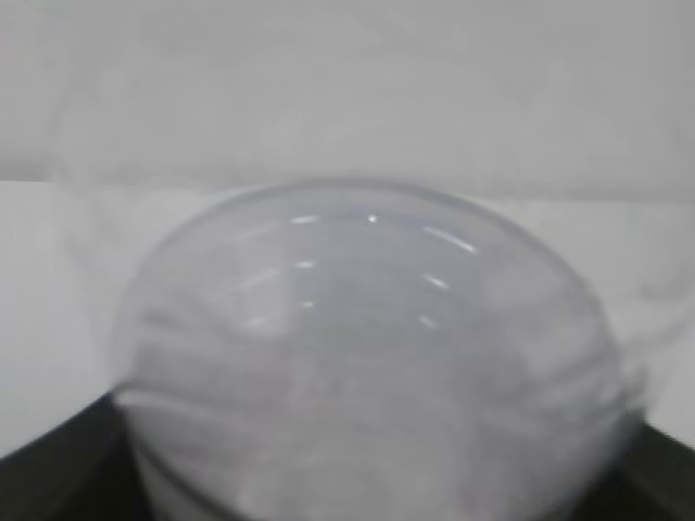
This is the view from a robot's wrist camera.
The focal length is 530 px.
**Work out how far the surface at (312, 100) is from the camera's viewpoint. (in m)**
About 0.331 meters

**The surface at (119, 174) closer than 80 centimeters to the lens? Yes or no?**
Yes

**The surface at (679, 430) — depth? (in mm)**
About 204 millimeters

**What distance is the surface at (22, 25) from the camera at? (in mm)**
About 306 millimeters

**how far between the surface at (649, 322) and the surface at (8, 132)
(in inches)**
About 15.4 inches

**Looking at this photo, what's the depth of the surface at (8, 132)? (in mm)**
About 347 millimeters

